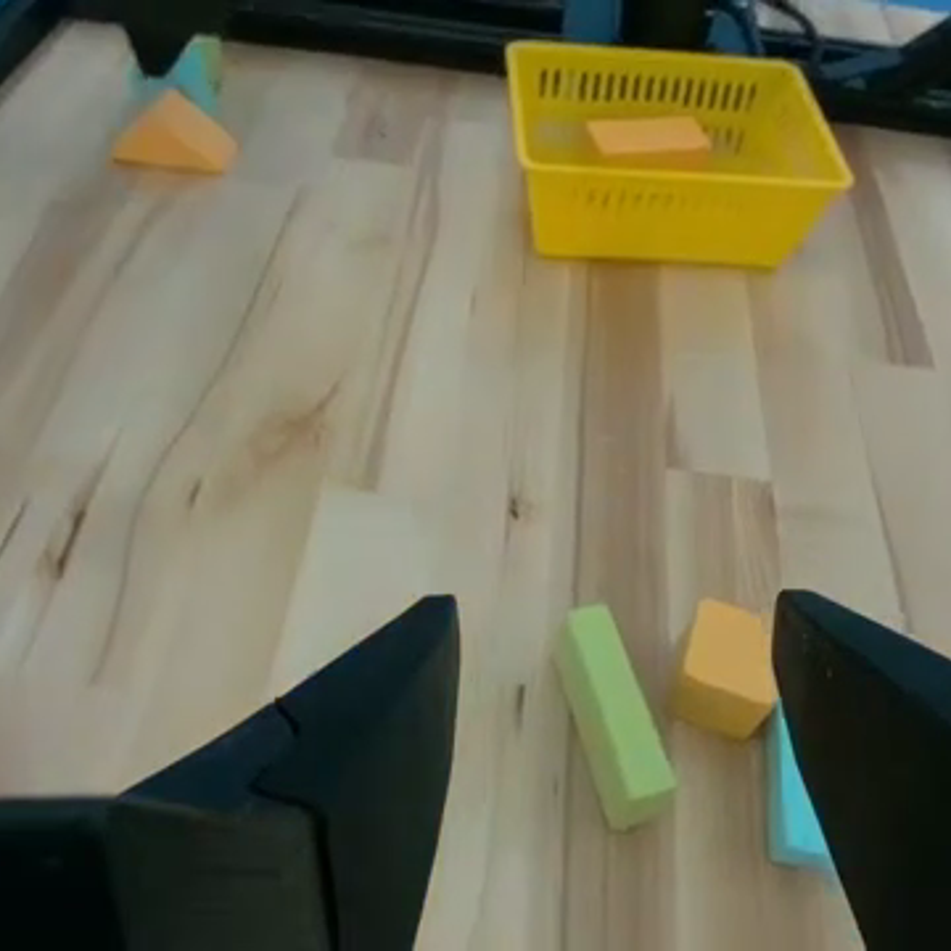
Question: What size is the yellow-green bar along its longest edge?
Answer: approximately 6.4 centimetres

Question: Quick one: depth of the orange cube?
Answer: approximately 26.1 centimetres

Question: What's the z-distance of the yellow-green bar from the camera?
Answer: approximately 24.9 centimetres

